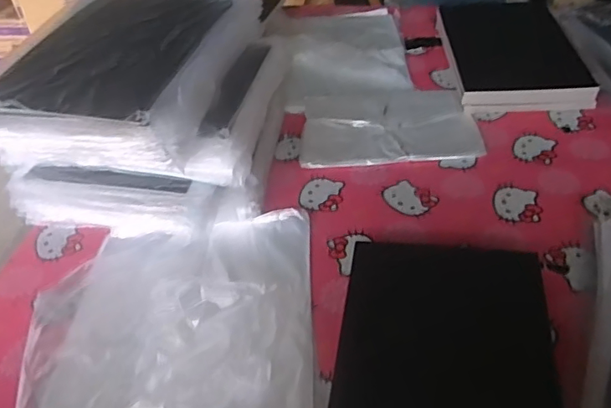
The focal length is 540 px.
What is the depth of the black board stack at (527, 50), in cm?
116.8
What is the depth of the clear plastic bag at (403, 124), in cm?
103.5
